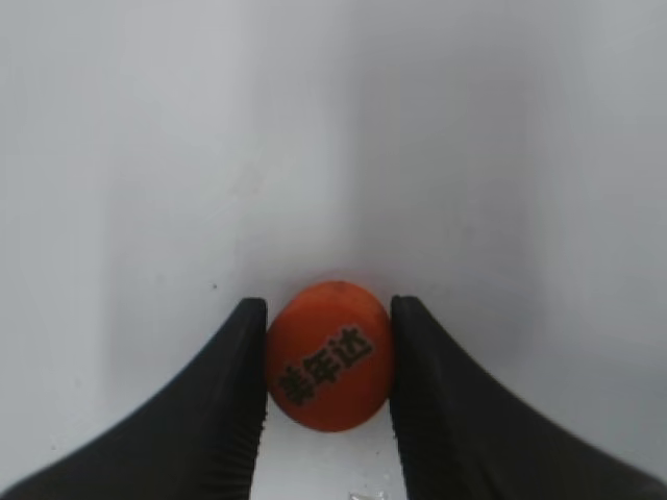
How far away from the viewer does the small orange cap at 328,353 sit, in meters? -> Approx. 0.105 meters.
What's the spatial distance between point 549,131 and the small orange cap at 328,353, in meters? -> Approx. 0.073 meters.
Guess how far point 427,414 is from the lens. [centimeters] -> Approx. 8.1 centimeters.
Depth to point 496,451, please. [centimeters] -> Approx. 6.4 centimeters.
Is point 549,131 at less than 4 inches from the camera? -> No.
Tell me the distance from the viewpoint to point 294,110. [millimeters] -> Approx. 128 millimeters.
